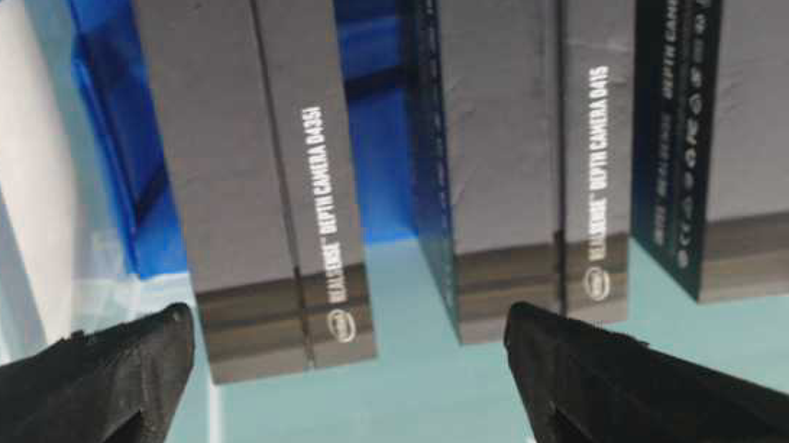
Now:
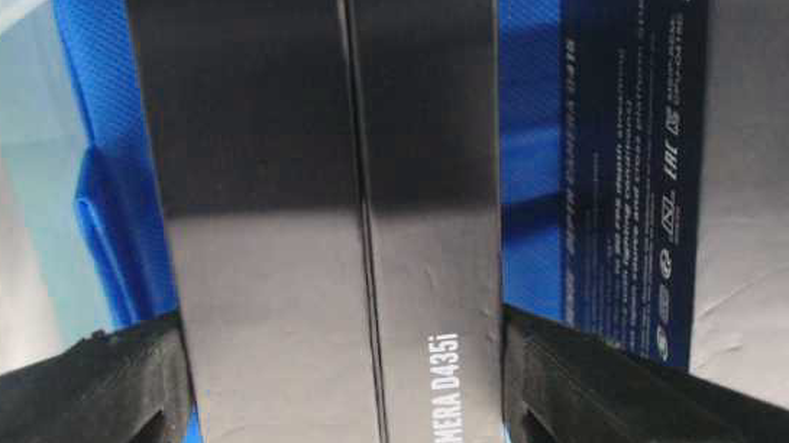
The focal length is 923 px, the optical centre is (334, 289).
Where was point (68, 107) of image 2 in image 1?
[64, 6]
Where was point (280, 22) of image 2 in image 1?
out of view
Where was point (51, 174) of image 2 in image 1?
[58, 42]
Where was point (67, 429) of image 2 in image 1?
on the gripper
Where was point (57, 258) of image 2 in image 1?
[64, 94]
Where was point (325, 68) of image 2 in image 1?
out of view
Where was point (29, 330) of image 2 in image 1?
[53, 127]
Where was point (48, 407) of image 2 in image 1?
on the gripper
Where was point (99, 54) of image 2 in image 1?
out of view
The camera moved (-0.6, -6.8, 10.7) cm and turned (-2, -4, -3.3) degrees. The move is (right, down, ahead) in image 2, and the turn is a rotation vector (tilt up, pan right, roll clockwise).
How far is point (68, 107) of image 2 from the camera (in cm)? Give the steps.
Match in image 1: (64, 6)
Lens distortion: small
Without the rotation = (64, 6) rotated by (2, 4, 3.3) degrees = (147, -38)
Parallax in y = -38 − 107 = -145 px
Pixels from centre = -38 − 289 = -327 px
Depth = (focal length × move down − pixels from centre × move ahead) / parallax = (923 × (-6.8) − (-327) × 10.7) / (-145) = (-6276.4 − (-3498.9)) / (-145) = -2777.5 / (-145) = 19.2 cm
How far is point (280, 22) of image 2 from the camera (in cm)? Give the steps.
Match in image 1: out of view, so can't triangulate
Estimated depth ≈ 12.7 cm
